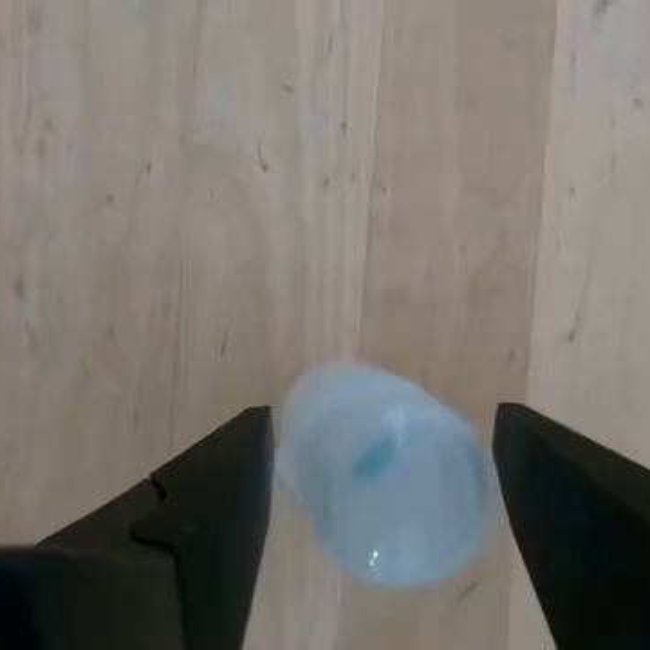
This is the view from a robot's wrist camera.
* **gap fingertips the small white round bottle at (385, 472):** 0.008 metres
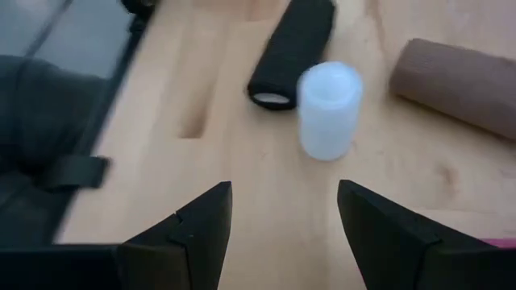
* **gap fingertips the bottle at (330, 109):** 0.053 metres
